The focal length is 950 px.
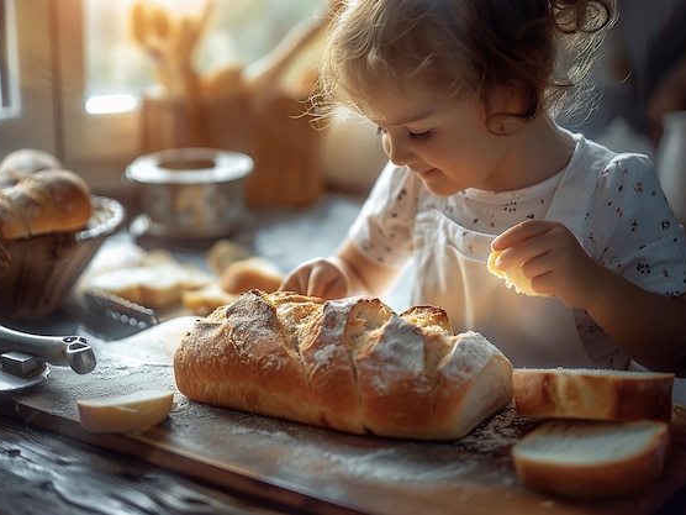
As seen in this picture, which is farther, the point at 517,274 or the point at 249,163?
the point at 249,163

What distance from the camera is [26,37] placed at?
5.92 ft

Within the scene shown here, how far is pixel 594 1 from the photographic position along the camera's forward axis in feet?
3.48

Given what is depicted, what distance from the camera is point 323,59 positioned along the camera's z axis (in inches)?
43.7

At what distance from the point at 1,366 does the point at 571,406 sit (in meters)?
0.60

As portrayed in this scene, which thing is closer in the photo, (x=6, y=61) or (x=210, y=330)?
(x=210, y=330)

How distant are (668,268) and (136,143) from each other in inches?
50.4

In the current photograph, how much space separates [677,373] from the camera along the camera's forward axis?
1099 mm

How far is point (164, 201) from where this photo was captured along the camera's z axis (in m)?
1.76

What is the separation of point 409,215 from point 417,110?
1.19 feet

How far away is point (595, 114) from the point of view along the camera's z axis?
2049mm

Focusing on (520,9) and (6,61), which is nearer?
(520,9)

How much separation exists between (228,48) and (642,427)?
1.57 m

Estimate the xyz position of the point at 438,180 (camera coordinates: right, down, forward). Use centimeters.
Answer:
(11, -9, 110)

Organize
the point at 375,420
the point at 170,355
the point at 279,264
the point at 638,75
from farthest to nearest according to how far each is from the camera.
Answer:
the point at 638,75 → the point at 279,264 → the point at 170,355 → the point at 375,420

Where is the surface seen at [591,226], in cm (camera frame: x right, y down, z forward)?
(30, -4, 114)

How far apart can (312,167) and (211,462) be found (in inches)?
51.1

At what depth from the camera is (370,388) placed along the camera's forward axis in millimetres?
875

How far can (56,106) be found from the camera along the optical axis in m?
1.89

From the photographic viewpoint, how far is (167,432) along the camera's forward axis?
91cm

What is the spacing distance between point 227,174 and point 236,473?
1.04 m

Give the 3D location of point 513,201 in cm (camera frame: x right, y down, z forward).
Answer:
(22, -7, 120)

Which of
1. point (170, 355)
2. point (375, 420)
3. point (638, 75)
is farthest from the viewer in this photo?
point (638, 75)
